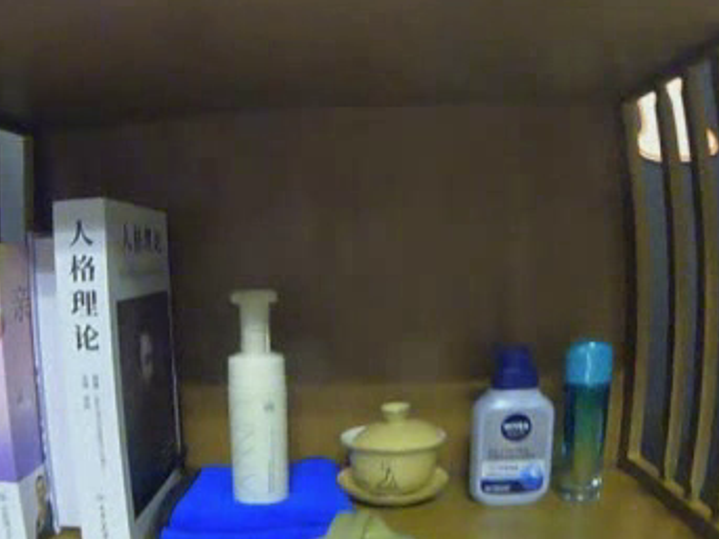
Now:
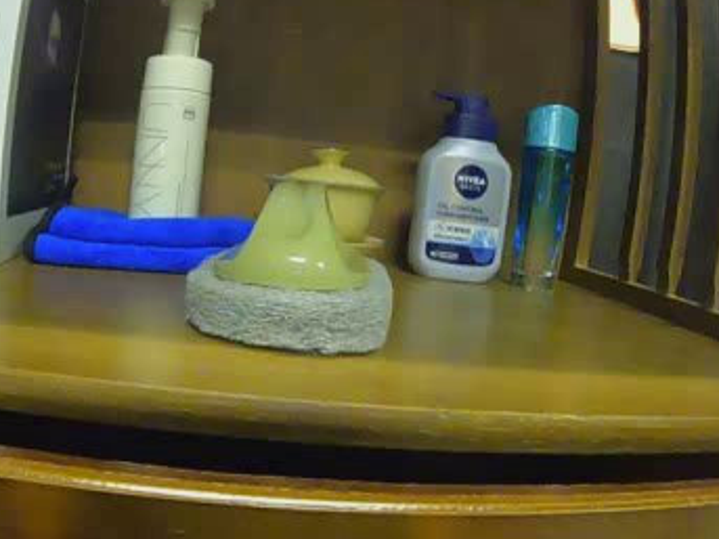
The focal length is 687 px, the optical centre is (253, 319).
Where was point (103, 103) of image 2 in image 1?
[200, 375]
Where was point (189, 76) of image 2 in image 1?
[265, 374]
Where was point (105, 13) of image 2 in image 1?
[187, 299]
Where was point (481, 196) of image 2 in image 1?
[525, 437]
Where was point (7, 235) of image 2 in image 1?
[138, 531]
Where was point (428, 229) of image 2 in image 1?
[482, 470]
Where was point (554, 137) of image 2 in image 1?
[589, 373]
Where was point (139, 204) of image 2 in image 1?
[240, 482]
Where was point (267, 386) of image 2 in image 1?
out of view
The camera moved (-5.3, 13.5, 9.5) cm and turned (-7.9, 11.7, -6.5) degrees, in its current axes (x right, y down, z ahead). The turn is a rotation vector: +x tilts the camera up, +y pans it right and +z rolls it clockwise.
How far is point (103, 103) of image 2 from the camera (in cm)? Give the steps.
In image 1: (200, 375)
Lens distortion: too large to triangulate
Depth by eye ≈ 48.1 cm
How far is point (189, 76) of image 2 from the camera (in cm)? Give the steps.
In image 1: (265, 374)
Lens distortion: too large to triangulate
Depth by eye ≈ 38.7 cm
